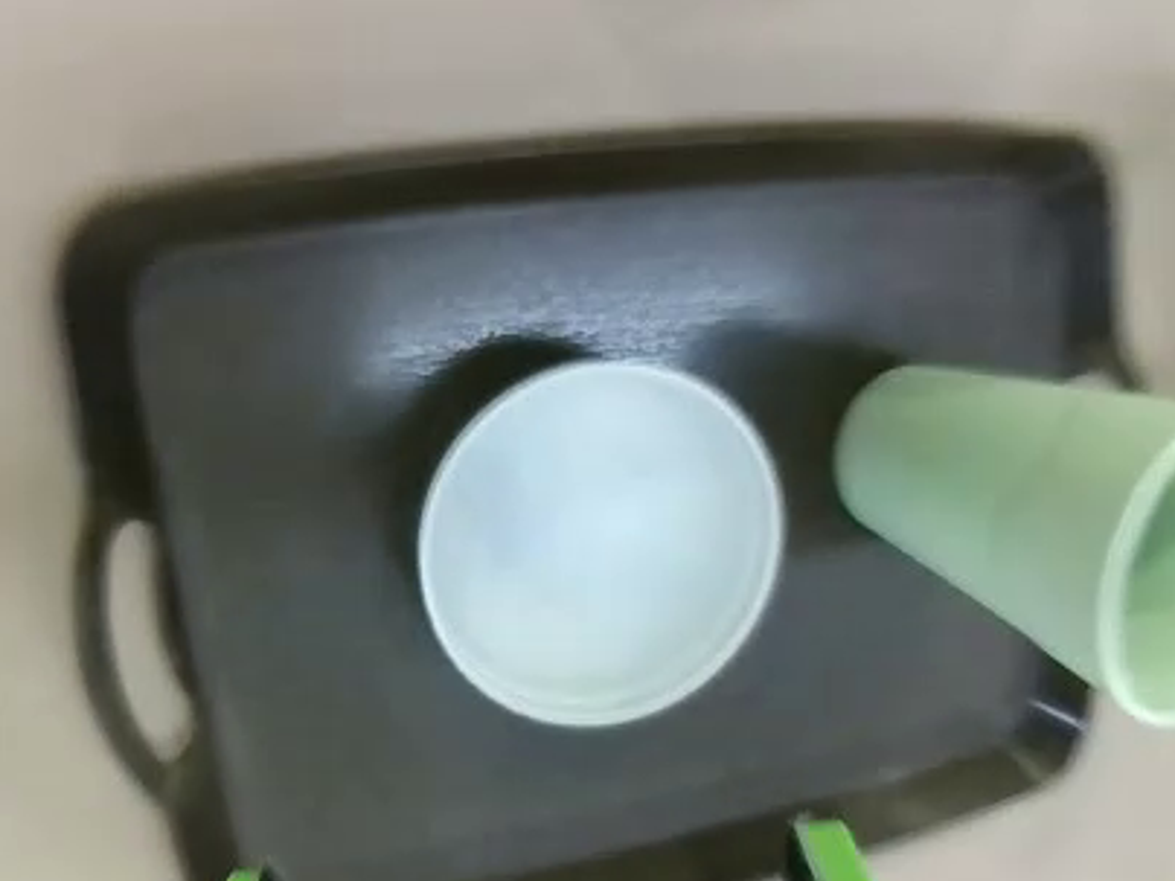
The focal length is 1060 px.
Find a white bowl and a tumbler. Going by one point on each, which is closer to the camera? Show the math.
White bowl: pixel (600, 542), depth: about 36.6 cm
Tumbler: pixel (1065, 542), depth: about 25.8 cm
Depths: 25.8 < 36.6
Answer: tumbler
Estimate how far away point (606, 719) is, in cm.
36.0
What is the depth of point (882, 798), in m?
0.454
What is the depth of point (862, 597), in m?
0.430
